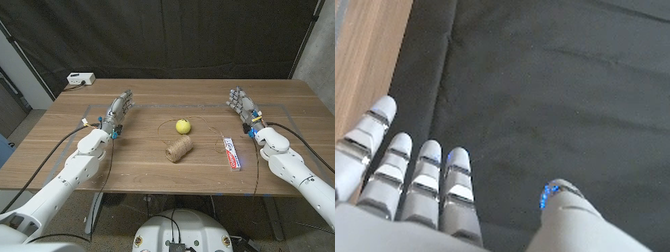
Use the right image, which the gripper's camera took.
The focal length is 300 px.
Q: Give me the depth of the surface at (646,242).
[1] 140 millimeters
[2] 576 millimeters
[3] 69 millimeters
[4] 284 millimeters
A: [2] 576 millimeters
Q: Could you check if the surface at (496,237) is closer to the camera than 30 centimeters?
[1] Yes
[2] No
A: [2] No
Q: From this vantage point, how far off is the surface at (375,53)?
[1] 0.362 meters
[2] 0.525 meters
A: [1] 0.362 meters
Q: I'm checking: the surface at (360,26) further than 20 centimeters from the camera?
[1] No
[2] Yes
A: [2] Yes
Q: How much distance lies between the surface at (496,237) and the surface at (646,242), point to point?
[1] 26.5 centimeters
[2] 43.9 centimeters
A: [1] 26.5 centimeters
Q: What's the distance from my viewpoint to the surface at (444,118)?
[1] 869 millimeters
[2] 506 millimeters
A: [2] 506 millimeters
